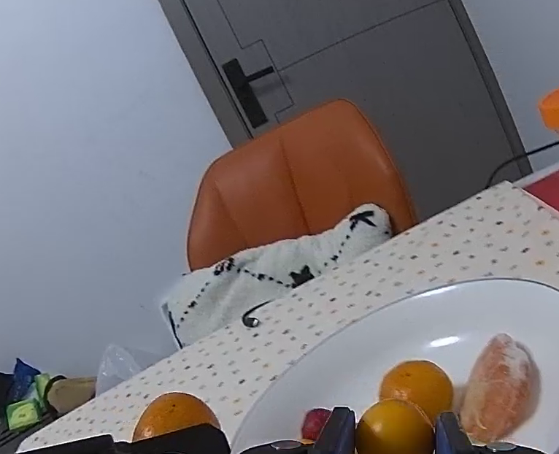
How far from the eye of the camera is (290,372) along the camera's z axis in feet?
1.115

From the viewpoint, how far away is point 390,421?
121 millimetres

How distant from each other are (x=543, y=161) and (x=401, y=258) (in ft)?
4.303

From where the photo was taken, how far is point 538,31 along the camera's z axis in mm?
1236

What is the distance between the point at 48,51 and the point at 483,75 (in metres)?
1.477

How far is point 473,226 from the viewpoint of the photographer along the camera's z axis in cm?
50.2

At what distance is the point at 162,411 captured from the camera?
0.200 meters

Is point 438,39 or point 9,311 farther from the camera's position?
point 9,311

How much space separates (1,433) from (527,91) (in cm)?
219.5

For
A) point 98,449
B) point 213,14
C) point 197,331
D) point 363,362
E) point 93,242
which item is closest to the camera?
point 98,449

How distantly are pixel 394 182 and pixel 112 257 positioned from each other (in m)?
1.265

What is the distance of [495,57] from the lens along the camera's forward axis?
159.6cm

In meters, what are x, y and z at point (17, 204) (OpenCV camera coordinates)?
(-0.958, -0.105, 1.823)

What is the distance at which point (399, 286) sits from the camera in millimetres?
465

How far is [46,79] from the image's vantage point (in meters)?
1.732

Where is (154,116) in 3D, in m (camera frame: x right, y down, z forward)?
(-0.421, -0.366, 1.755)

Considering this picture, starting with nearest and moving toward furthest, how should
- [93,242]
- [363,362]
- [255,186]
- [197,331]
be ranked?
[363,362] < [197,331] < [255,186] < [93,242]

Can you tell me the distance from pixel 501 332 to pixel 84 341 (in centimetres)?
187.6

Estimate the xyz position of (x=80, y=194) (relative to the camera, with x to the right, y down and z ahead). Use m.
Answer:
(-0.695, -0.124, 1.811)

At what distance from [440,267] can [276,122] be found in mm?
1343

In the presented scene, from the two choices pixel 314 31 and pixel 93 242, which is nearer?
pixel 314 31

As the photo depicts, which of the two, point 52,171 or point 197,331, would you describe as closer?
point 197,331

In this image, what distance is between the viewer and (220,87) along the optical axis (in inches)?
67.53
